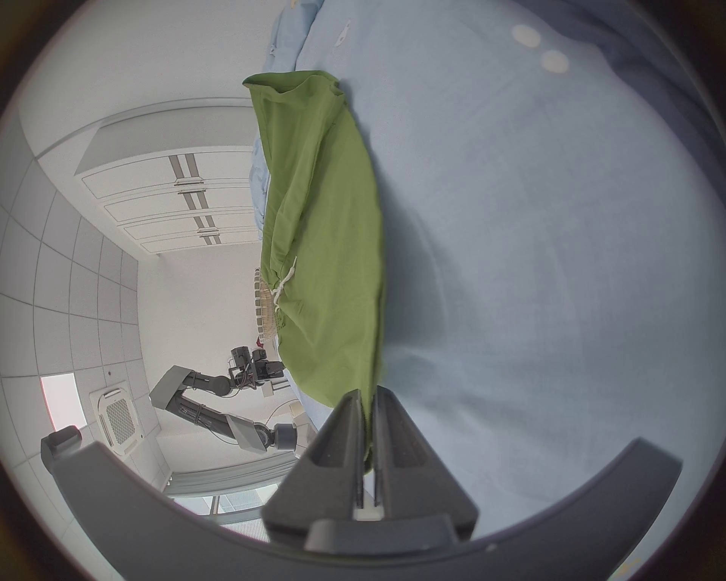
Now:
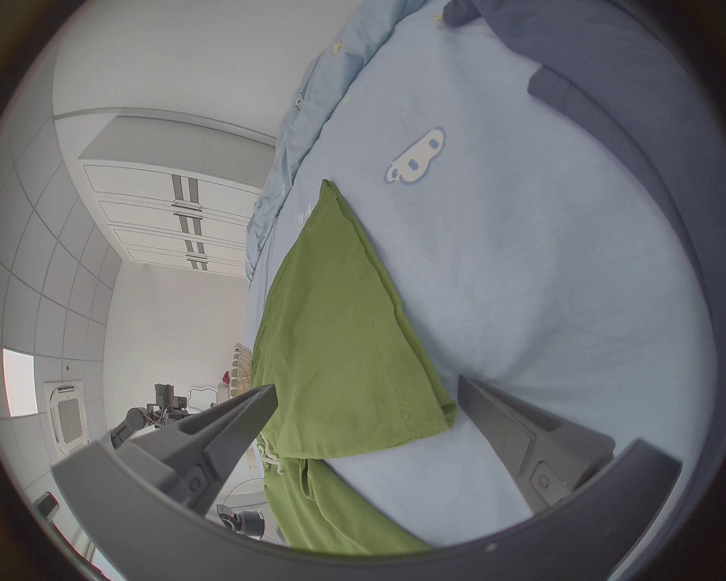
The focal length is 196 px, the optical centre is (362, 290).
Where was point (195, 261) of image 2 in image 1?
[208, 236]
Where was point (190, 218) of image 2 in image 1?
[194, 193]
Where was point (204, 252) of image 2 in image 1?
[215, 224]
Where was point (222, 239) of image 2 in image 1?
[229, 206]
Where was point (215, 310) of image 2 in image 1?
[238, 281]
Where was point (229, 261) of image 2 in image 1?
[240, 227]
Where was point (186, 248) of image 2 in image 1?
[197, 225]
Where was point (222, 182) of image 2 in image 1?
[218, 149]
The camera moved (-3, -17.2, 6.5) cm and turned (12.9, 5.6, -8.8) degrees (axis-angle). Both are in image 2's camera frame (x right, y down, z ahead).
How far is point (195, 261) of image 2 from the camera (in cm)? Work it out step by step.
In image 1: (208, 236)
Lens distortion: too large to triangulate
Depth by eye ≈ 175.6 cm
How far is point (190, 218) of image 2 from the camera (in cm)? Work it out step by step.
In image 1: (194, 193)
Lens distortion: too large to triangulate
Depth by eye ≈ 117.5 cm
